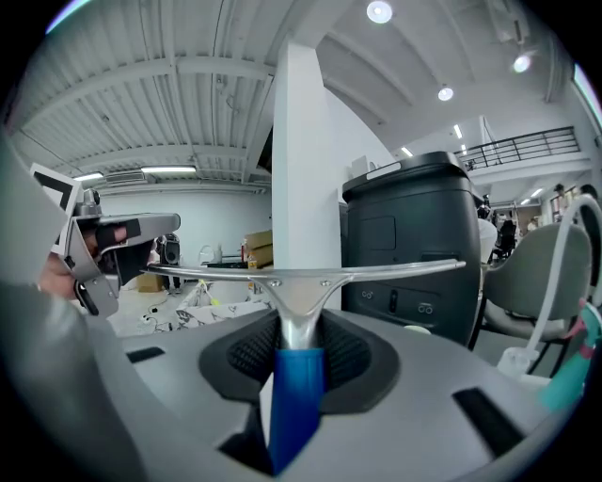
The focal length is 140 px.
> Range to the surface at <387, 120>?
Around 4042 mm.
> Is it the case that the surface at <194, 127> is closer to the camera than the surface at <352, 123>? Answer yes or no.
Yes
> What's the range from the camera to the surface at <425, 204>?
That's 349 mm.
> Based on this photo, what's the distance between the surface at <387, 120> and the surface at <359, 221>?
Roughly 6523 mm.
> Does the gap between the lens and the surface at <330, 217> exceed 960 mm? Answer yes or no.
No
